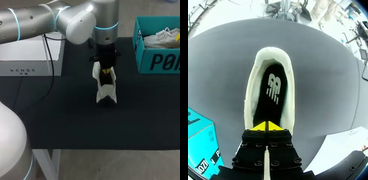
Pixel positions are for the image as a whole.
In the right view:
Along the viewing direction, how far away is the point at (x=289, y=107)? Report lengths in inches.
4.5 inches

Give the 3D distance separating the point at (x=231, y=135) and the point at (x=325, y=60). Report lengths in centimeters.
39.5 centimeters

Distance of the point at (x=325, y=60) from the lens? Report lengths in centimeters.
21.5 centimeters

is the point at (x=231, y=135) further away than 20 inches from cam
no

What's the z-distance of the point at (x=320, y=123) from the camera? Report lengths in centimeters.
21.4 centimeters

